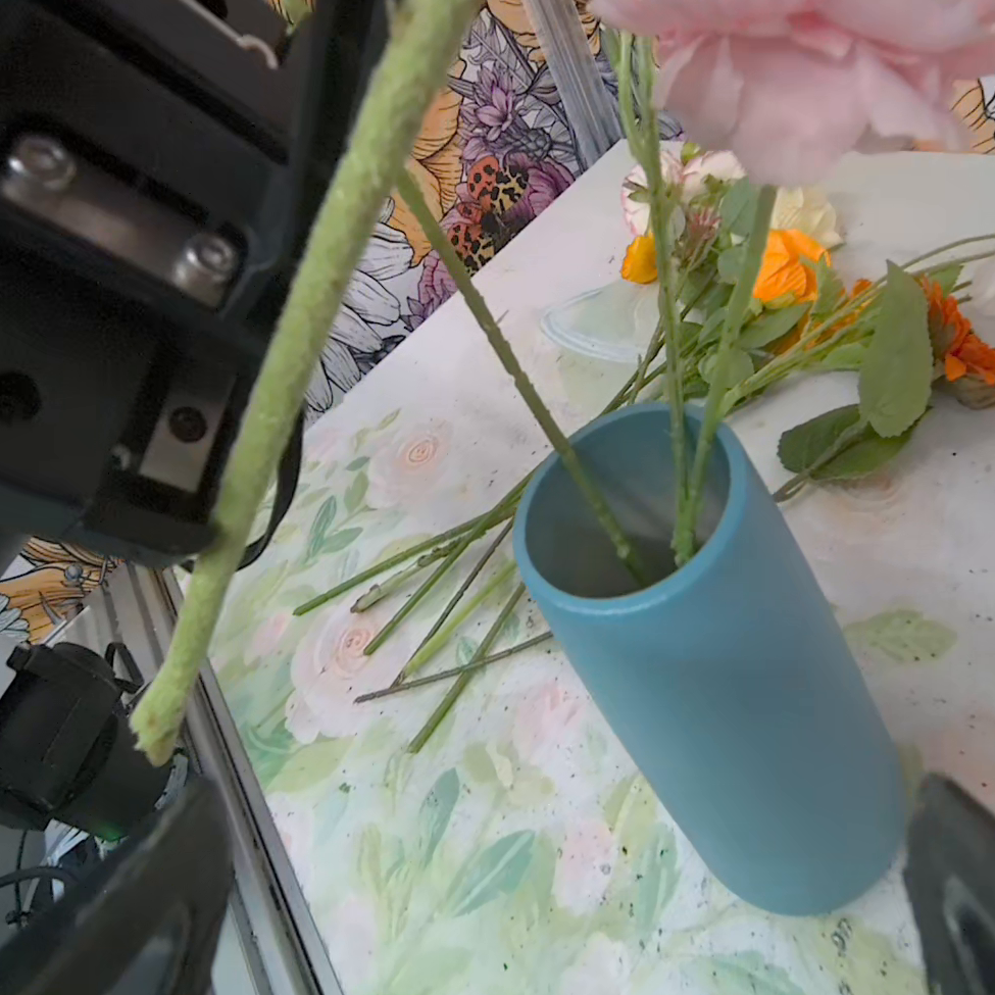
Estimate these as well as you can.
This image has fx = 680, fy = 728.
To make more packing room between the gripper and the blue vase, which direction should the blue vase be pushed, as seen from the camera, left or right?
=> Right
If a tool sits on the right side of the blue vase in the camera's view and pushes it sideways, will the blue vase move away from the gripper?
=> No
